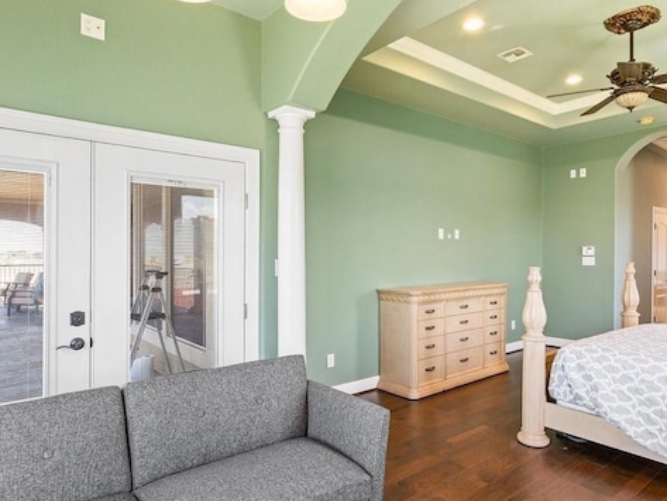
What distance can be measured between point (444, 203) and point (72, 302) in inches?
152

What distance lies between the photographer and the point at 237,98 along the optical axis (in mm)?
3310

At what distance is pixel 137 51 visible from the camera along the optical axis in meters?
2.91

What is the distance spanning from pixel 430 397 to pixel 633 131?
411 centimetres

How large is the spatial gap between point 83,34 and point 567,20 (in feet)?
10.5

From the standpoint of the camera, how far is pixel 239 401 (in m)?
2.31

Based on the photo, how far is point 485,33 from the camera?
367cm

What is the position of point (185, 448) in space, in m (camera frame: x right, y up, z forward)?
(-0.66, -0.89, 2.12)

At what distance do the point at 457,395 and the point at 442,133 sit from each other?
2.85 meters

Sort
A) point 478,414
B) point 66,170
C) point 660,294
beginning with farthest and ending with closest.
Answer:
1. point 660,294
2. point 478,414
3. point 66,170

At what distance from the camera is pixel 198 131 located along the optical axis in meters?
3.14

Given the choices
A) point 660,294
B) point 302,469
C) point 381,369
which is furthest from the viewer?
point 660,294

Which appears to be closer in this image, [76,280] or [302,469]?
[302,469]

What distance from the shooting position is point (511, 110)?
506cm

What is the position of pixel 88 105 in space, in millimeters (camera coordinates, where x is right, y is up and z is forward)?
(-1373, 814, 2763)

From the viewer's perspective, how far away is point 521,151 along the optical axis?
628cm

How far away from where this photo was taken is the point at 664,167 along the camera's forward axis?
716 cm

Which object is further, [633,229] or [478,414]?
[633,229]

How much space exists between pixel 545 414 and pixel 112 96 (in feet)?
11.4

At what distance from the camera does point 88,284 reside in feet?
9.08

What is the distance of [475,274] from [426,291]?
61.3 inches

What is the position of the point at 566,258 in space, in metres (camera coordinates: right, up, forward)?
(3.23, -0.12, 6.31)
